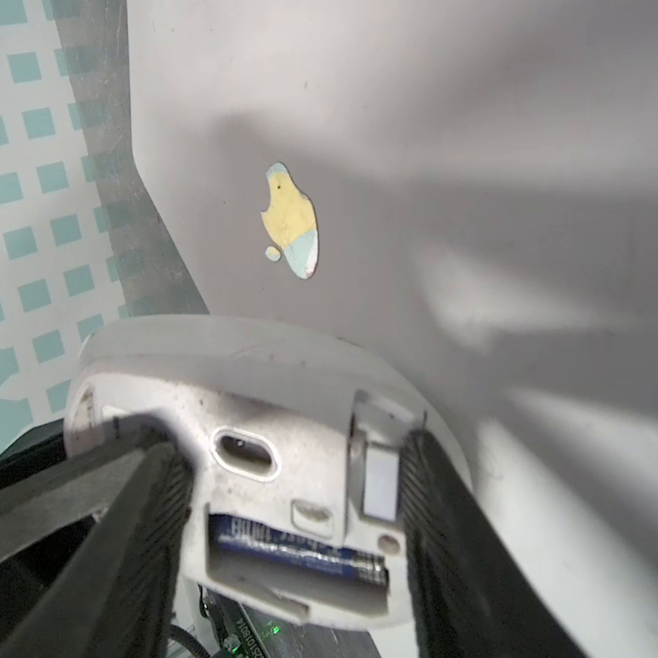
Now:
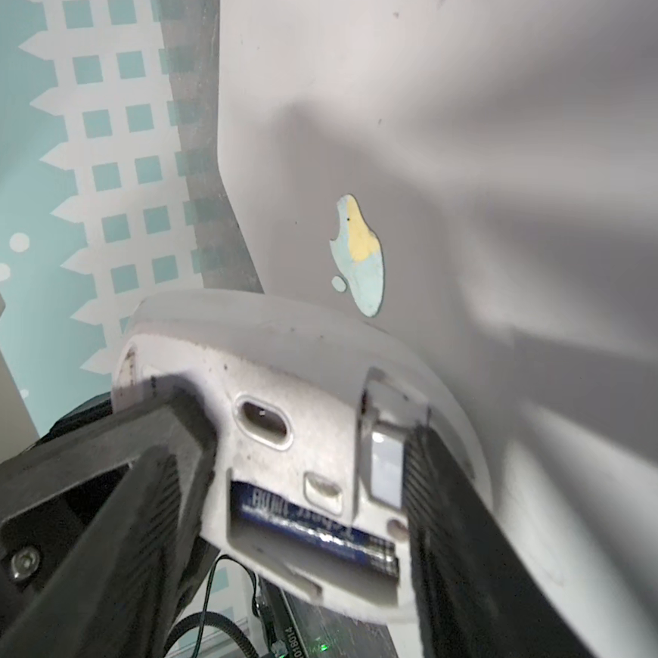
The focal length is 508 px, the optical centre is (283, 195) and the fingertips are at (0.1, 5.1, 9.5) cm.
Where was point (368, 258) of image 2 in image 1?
[305, 228]
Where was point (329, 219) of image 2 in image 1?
[259, 191]
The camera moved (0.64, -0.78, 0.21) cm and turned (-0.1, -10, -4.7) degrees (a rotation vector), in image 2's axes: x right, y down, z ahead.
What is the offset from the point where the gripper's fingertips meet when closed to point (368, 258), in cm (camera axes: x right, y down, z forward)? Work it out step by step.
Match in image 1: (305, 228)
Lens distortion: small, but non-square pixels can throw off triangulation
Depth ≈ 14.4 cm
Right of the camera ≈ 2.4 cm
Down from the camera ≈ 1.6 cm
Offset = (right, down, depth) - fingertips = (2.4, 1.6, 14.4) - (0.1, 5.1, 9.5) = (2.3, -3.5, 4.9) cm
Between the fingers? no
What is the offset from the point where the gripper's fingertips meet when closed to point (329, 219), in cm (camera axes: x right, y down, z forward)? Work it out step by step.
Match in image 1: (259, 191)
Lens distortion: small, but non-square pixels can throw off triangulation
Depth ≈ 16.5 cm
Right of the camera = (x - centre x) * depth / focal length = (329 - 283) * 16.5 / 508 = 1.5 cm
Down from the camera = (y - centre y) * depth / focal length = (219 - 195) * 16.5 / 508 = 0.8 cm
Offset = (right, down, depth) - fingertips = (1.5, 0.8, 16.5) - (0.1, 5.1, 9.5) = (1.4, -4.3, 7.0) cm
Between the fingers? no
